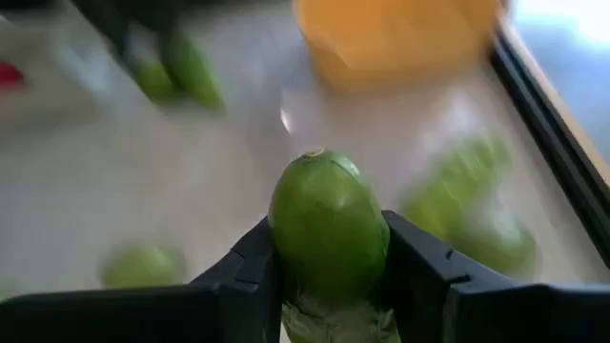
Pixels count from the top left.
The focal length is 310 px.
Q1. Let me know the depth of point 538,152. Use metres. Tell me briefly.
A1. Depth: 0.28 m.

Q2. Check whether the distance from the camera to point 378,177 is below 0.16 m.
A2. No

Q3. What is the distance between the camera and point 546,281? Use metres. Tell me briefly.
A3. Its depth is about 0.23 m.

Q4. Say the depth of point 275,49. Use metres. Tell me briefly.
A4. Approximately 0.43 m.

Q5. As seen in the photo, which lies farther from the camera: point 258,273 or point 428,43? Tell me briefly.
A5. Point 428,43 is deeper.

